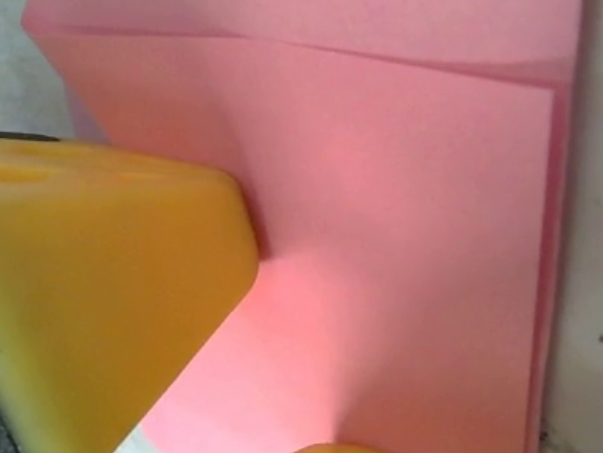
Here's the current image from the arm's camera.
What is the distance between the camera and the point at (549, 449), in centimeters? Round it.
It's about 6cm away.
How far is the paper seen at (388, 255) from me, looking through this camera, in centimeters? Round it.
7cm from the camera.
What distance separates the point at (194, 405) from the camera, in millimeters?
The point at (194, 405) sits about 119mm away.
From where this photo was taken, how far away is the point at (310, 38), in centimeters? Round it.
Its depth is about 7cm.
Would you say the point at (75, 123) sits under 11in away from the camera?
yes
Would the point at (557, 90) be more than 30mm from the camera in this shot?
yes
